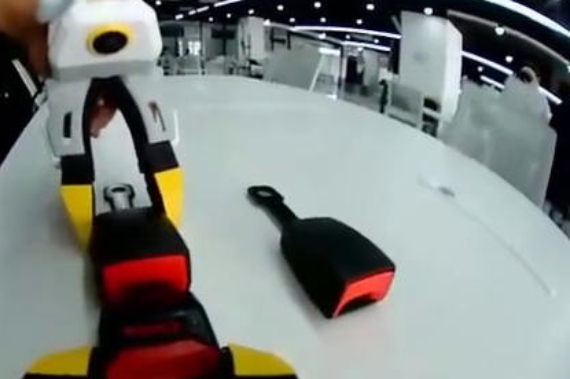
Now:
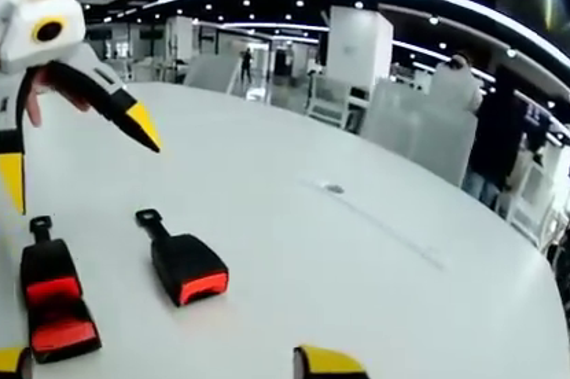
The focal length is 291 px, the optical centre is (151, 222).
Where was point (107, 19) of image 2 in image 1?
[179, 16]
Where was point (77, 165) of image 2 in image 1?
hidden
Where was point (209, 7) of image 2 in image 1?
[280, 8]
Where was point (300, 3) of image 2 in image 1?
[370, 7]
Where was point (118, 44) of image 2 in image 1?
[190, 43]
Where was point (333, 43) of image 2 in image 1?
[404, 50]
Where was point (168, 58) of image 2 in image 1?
[241, 57]
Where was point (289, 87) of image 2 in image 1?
[360, 95]
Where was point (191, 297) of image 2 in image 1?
[349, 303]
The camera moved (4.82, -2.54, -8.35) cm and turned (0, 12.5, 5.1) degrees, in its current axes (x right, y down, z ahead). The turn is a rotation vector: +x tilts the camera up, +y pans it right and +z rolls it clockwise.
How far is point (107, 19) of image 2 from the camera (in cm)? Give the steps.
In image 1: (179, 16)
Lens distortion: too large to triangulate
Depth by eye ≈ 535.3 cm
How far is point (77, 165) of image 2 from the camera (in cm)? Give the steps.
In image 1: hidden, so can't triangulate
Depth by eye ≈ 50.3 cm
